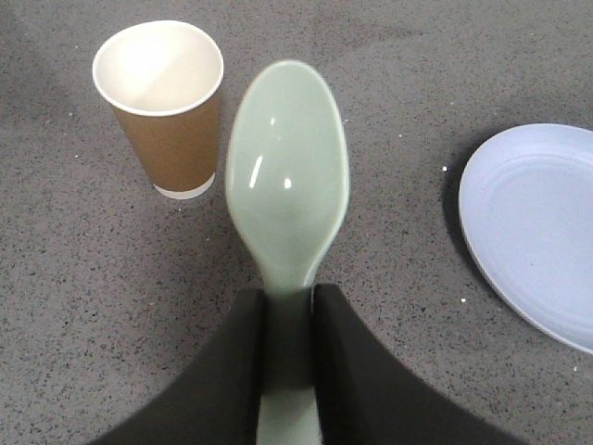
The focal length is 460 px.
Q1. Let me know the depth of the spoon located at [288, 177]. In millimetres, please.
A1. 125 millimetres

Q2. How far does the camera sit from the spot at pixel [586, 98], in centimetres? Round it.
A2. 50 centimetres

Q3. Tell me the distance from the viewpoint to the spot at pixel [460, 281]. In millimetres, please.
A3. 384 millimetres

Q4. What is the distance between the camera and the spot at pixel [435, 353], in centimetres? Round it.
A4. 35 centimetres

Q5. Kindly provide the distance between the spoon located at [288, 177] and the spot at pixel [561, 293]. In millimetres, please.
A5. 350 millimetres

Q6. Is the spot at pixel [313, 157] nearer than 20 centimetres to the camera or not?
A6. yes

